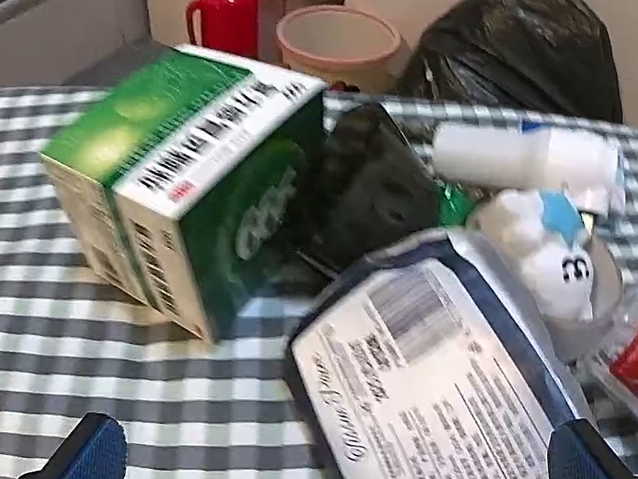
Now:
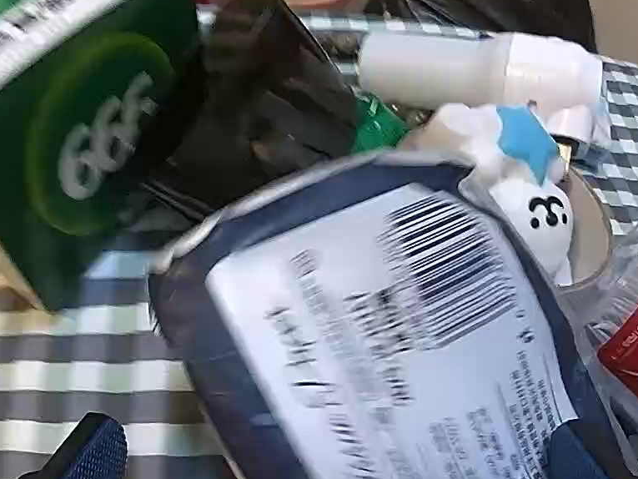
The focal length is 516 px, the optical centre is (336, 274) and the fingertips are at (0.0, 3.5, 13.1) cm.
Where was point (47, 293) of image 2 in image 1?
[213, 328]
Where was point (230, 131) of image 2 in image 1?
[344, 209]
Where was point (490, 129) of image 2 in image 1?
[535, 209]
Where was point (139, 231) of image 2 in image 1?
[275, 282]
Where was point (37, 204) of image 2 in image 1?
[223, 265]
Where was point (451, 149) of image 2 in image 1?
[506, 225]
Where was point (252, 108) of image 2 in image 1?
[358, 192]
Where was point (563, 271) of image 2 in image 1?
[585, 310]
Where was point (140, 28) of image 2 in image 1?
[292, 136]
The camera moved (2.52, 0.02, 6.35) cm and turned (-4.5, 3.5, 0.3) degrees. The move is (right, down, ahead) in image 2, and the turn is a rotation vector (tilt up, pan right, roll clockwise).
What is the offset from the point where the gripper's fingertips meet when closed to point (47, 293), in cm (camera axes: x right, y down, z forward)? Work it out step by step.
Match in image 1: (213, 328)
Lens distortion: too large to triangulate
Depth ≈ 13.7 cm
Right of the camera ≈ -8.6 cm
Down from the camera ≈ 0.6 cm
Offset = (right, down, depth) - fingertips = (-8.6, 0.6, 13.7) - (0.0, 3.5, 13.1) = (-8.6, -2.9, 0.6) cm
Is that point where the fingertips would close? no
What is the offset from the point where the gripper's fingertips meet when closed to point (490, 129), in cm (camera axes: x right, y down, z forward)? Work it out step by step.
Match in image 1: (535, 209)
Lens distortion: too large to triangulate
Depth ≈ 15.0 cm
Right of the camera ≈ 4.8 cm
Down from the camera ≈ -4.5 cm
Offset = (right, down, depth) - fingertips = (4.8, -4.5, 15.0) - (0.0, 3.5, 13.1) = (4.8, -8.0, 1.9) cm
Is that point where the fingertips would close? no
